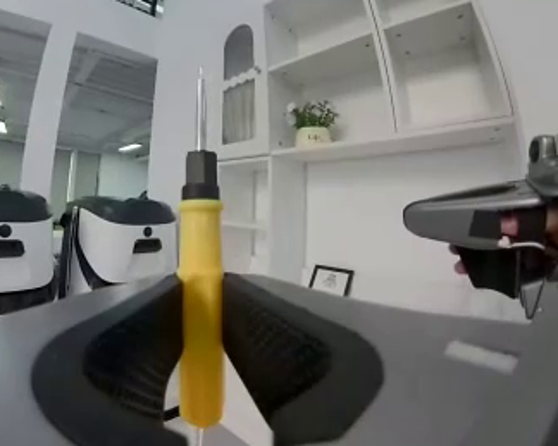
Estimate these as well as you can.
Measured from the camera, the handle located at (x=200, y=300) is 10.9 cm away.
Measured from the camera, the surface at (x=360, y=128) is 93.1 cm away.
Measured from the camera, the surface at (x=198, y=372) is 11.3 cm away.
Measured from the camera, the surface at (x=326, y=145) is 79.2 cm away.
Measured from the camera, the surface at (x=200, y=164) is 10.5 cm away.
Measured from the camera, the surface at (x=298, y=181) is 104.8 cm away.
